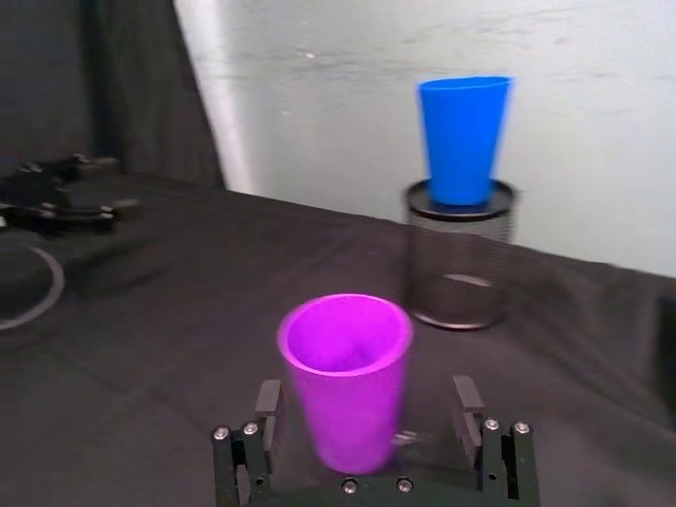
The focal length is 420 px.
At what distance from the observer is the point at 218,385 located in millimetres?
296

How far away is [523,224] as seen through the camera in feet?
2.359

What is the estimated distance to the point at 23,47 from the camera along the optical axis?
693 mm

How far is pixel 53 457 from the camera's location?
25.2 cm

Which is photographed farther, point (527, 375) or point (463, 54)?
point (463, 54)

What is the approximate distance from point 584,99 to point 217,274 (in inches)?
22.01

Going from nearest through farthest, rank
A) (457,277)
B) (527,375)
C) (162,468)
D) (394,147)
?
(162,468), (527,375), (457,277), (394,147)

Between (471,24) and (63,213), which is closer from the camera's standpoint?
(63,213)

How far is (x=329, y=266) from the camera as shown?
43.1 centimetres

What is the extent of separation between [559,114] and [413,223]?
45.2cm

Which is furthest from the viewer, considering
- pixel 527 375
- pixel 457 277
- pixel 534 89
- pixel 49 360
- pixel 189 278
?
pixel 534 89

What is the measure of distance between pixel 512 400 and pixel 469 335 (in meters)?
0.066

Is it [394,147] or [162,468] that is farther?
[394,147]

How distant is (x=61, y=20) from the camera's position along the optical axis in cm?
72.6

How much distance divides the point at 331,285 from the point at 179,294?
0.497ft

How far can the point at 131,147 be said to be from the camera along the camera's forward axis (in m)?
0.882

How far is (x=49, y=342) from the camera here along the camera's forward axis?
35.5 cm

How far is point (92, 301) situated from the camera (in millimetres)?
411

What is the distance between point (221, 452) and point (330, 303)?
0.355 feet

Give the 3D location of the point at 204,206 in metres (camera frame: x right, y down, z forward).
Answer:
(-0.200, -0.072, 0.627)

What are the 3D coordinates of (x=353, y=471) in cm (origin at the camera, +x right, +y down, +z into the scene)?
(0.9, 11.8, 22.4)

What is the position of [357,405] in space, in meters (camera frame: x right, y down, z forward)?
(0.009, 0.068, 0.186)

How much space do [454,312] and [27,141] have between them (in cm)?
79.1
